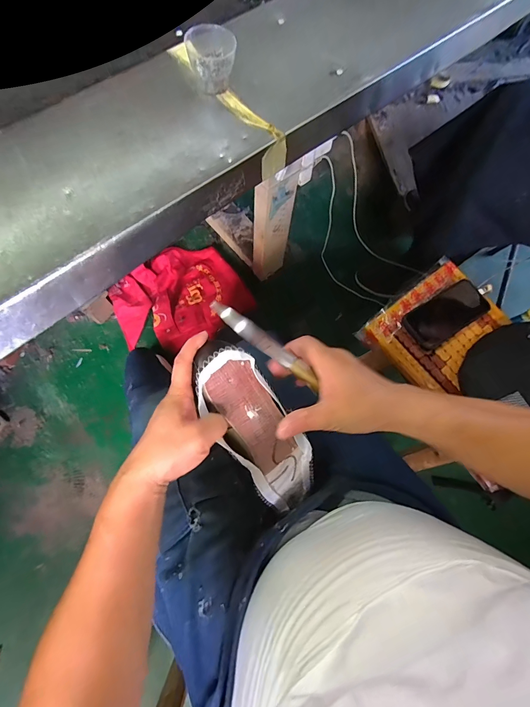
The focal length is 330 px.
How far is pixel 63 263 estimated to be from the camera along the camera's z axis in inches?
14.87

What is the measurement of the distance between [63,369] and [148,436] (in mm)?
843

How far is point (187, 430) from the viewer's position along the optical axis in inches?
12.38

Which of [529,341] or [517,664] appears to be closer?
[517,664]

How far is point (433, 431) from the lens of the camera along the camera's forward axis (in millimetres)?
319

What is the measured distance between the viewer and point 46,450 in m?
0.93

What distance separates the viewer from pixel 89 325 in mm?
1031

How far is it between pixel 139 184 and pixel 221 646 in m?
0.55

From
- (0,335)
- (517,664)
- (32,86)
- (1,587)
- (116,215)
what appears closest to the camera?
(517,664)

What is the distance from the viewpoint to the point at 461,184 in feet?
2.30

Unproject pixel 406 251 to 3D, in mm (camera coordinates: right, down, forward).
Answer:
(396, -284, 927)

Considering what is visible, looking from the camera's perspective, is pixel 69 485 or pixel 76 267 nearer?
pixel 76 267

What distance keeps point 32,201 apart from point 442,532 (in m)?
0.60

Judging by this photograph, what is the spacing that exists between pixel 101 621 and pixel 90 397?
82.7 centimetres

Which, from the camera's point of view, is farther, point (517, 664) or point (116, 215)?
point (116, 215)

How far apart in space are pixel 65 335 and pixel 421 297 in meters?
0.99

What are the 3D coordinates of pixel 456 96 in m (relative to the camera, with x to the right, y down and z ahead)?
(0.706, -0.947, 1.224)

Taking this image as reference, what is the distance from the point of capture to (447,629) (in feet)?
0.76

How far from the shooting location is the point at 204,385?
1.143 feet

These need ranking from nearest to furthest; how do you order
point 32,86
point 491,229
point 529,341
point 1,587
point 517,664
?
point 517,664
point 32,86
point 529,341
point 491,229
point 1,587

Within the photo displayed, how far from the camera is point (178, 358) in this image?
351 mm

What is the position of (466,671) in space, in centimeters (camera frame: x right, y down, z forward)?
(12.2, 19.3, 20.1)

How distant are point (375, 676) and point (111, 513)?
0.765 ft
